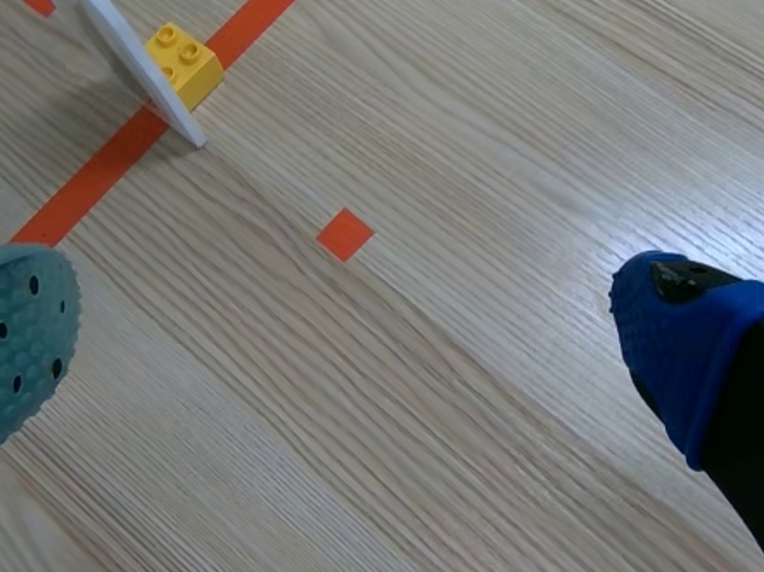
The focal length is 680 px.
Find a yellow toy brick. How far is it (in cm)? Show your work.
Pixel: (192, 66)
Edge pixels: (155, 35), (210, 90)
Span in the image = √((210 - 155)² + (90 - 35)²) = 78 px
Actual span ≈ 3.5 cm
Depth = focal length × actual span / span in the image = 680 × 3.5 / 78 = 30.5 cm
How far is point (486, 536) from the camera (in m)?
0.275
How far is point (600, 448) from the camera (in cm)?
28.2
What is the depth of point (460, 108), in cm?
32.8
